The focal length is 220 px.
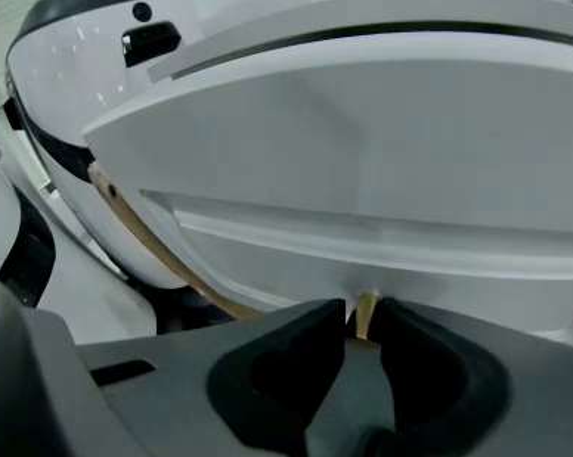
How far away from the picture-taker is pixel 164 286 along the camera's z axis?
2.300 feet

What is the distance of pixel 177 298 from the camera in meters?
0.762

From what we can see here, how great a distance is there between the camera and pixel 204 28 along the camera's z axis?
1.902ft

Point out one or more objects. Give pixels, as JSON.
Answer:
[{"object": "door", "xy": [403, 165]}]

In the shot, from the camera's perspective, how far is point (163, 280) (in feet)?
2.215
